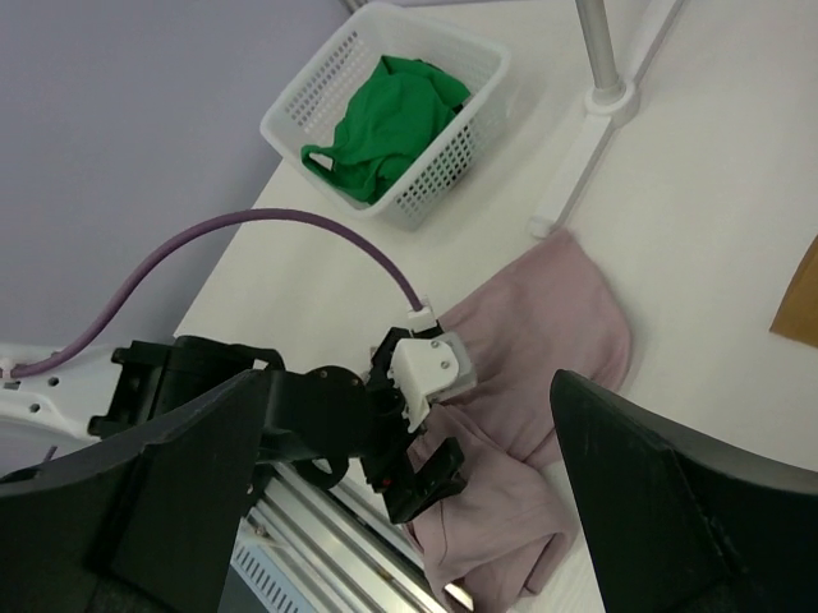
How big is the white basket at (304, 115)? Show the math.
True size ≈ 26.0 cm
Edge pixels: (322, 191), (463, 30)
Size in the image = √((463 − 322)² + (191 − 30)²) = 214 px
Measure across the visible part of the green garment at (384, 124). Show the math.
True size ≈ 19.7 cm
Edge pixels: (333, 184), (434, 68)
Size in the image = √((434 − 333)² + (184 − 68)²) = 154 px
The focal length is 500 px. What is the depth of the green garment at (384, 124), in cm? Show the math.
Distance from the camera = focal length × true size ÷ size in the image = 500 × 19.7 ÷ 154 = 64.0 cm
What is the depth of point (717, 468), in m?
0.073
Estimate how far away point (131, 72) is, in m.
0.712
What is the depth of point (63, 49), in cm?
64.8
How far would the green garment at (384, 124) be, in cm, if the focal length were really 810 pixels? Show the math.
Distance from the camera = focal length × true size ÷ size in the image = 810 × 19.7 ÷ 154 = 103.6 cm
